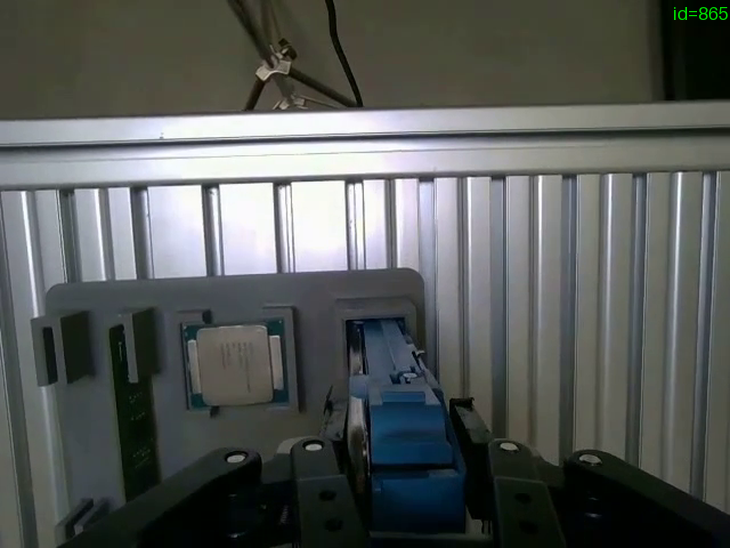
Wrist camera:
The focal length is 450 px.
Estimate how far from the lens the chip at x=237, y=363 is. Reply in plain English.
Looks like 23.2 cm.
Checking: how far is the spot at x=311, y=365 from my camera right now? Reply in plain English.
Approximately 24.3 cm.
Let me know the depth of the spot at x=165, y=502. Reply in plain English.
About 8.8 cm.
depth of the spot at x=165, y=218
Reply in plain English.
Close to 24.7 cm.
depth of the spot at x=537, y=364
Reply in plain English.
Roughly 25.8 cm from the viewpoint.
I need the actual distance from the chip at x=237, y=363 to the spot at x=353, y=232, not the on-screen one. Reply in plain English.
I get 9.3 cm.
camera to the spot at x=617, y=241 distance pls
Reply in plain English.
Roughly 25.4 cm from the viewpoint.
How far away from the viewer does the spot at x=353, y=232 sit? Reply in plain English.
It's about 25.0 cm away.
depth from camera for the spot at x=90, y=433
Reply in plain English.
It's about 24.7 cm away.
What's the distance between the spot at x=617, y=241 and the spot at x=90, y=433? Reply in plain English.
The distance is about 31.4 cm.
